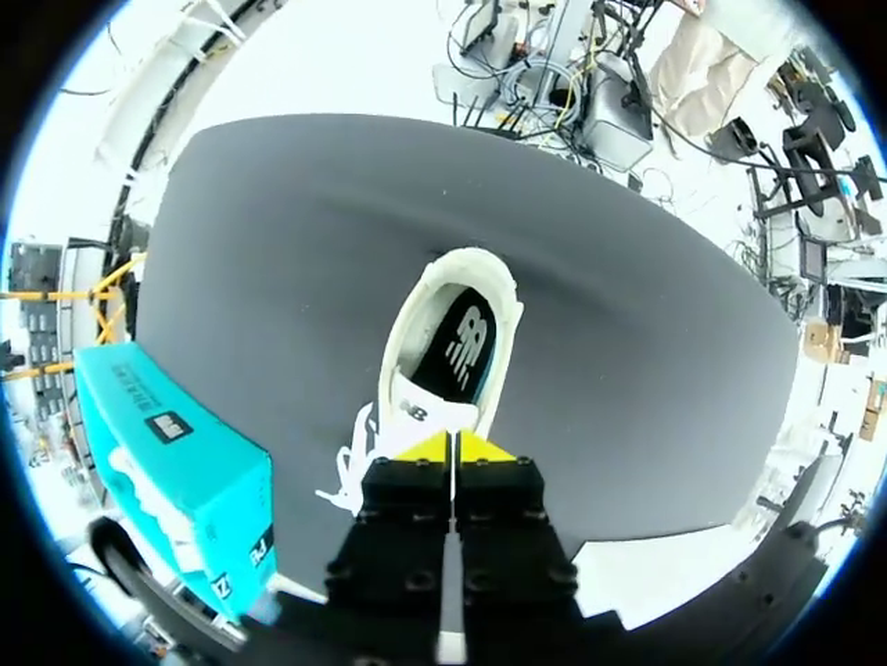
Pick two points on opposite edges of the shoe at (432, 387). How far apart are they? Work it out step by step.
Actual size ~ 7.8 cm
Endpoints: (381, 364), (493, 416)
Apparent size = sqrt((493 - 381)**2 + (416 - 364)**2) = 123 px
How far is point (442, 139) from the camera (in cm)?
25.2
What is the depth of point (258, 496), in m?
0.251
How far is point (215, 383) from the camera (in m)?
0.281
